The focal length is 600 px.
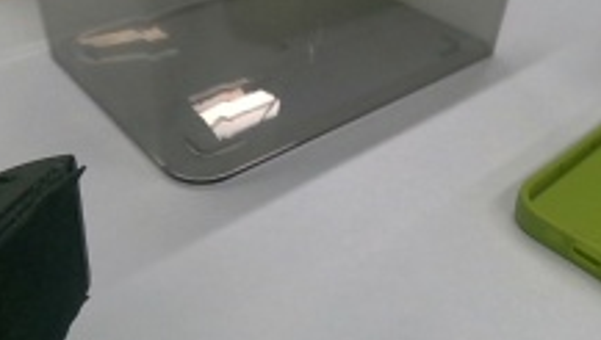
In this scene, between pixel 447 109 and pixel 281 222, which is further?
pixel 447 109

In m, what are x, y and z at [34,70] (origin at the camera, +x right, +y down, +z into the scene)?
(-0.146, -0.055, 0.328)

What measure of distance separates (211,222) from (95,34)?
10.0 cm

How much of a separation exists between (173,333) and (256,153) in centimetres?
9.2

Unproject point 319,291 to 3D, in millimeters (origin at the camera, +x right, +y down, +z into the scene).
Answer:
(7, 44, 219)

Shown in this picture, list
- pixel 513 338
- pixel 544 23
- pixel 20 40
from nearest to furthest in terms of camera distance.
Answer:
pixel 513 338, pixel 20 40, pixel 544 23

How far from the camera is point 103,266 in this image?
0.224 m

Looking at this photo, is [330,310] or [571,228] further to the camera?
[571,228]

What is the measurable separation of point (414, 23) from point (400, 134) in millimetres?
55

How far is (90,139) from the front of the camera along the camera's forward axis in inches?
11.12

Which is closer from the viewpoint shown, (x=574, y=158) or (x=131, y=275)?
(x=131, y=275)

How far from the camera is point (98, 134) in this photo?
287mm

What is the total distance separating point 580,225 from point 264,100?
140 mm

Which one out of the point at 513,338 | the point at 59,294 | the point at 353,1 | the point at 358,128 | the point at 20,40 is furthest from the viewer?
the point at 20,40

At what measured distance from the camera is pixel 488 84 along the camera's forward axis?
33.9 centimetres

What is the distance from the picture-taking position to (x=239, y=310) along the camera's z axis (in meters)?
0.211

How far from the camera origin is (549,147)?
294mm

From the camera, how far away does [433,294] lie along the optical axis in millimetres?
220

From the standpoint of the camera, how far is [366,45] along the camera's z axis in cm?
27.6

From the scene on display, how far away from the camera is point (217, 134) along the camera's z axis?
0.812 ft

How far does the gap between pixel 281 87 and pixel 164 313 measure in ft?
0.339

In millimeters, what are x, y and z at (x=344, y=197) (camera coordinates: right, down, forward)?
(19, 12, 259)

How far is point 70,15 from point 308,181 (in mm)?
137
